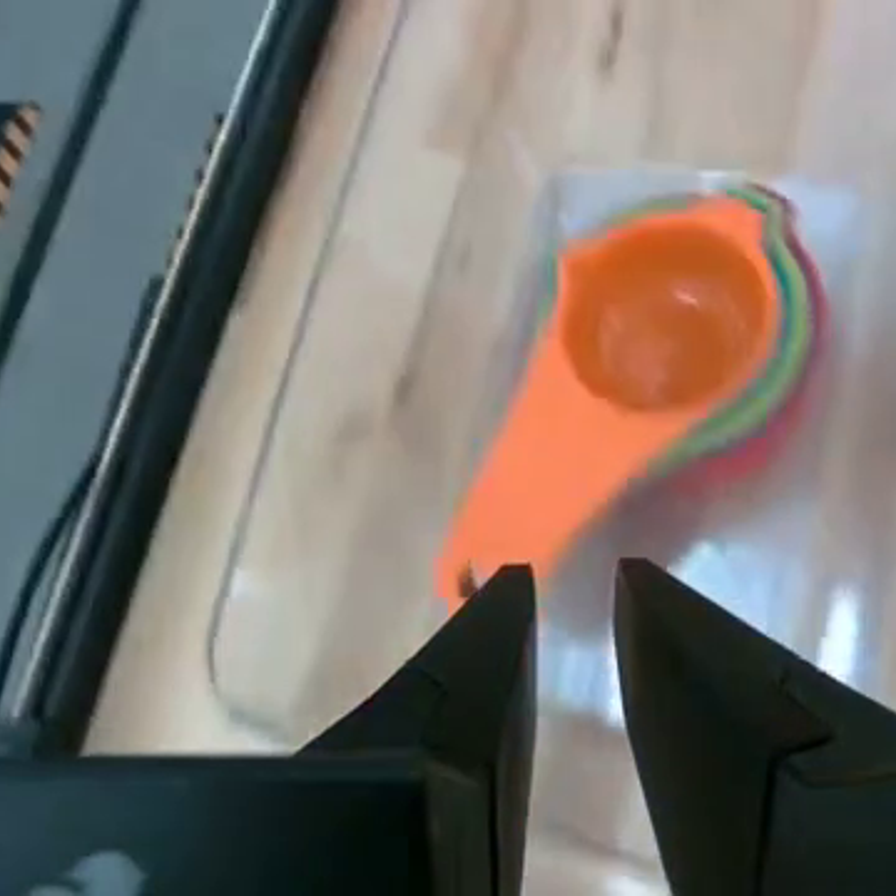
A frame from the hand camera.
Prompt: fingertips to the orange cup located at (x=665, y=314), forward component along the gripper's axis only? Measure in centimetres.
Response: about 13.4 centimetres

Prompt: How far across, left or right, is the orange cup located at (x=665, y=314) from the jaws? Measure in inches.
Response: 1.5 inches right

